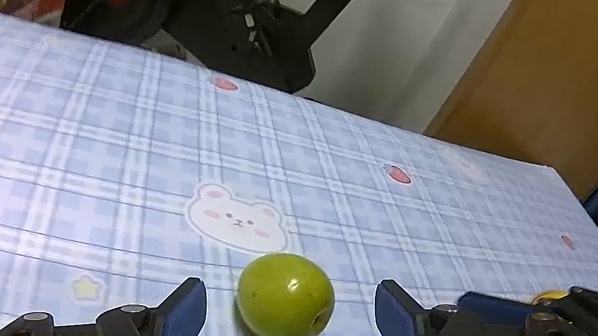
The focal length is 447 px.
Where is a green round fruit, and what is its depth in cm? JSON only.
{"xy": [287, 300], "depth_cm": 19.7}
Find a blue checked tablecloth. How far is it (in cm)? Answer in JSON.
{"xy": [60, 162], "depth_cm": 24.7}
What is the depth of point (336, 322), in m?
0.25
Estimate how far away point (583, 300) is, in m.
0.20
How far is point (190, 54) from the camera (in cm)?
114.0
